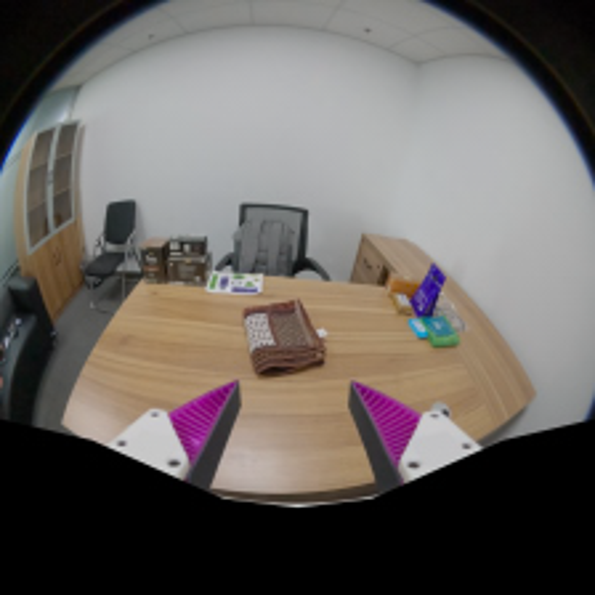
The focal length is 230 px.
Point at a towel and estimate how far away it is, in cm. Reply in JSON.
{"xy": [282, 338], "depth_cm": 55.6}
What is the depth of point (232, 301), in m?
0.718
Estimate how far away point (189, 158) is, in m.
1.415
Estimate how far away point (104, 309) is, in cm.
157.4
